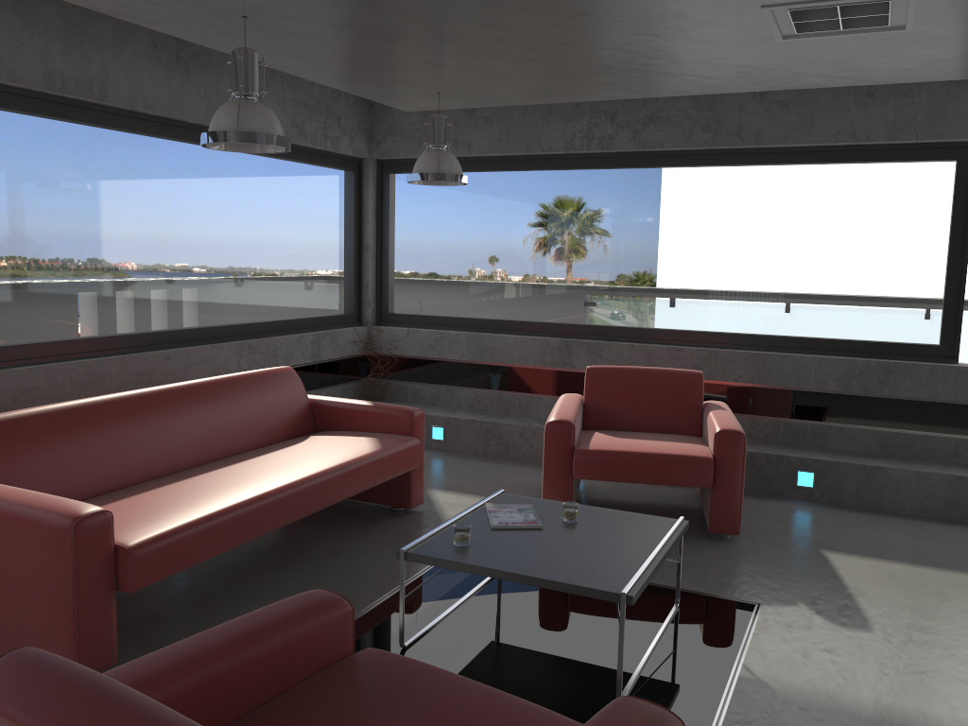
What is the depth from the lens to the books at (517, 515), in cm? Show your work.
Edges: (488, 517), (537, 516)
Real span across the line of sight ≈ 23.2 cm
Span in the image = √((537 - 488)² + (517 - 516)²) = 49 px
Focal length ≈ 840 px
Depth = focal length × real span / span in the image = 840 × 23.2 / 49 = 397.7 cm
